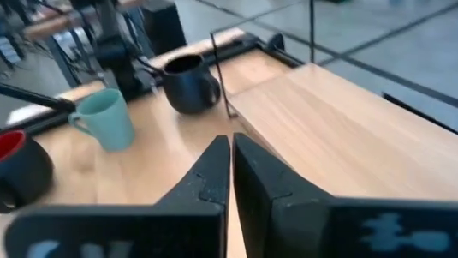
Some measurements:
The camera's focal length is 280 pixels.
(1) Check the distance from my fingertips to the low wooden board @ 362,147. Report lengths in centimetres.
Solution: Around 33.6 centimeters
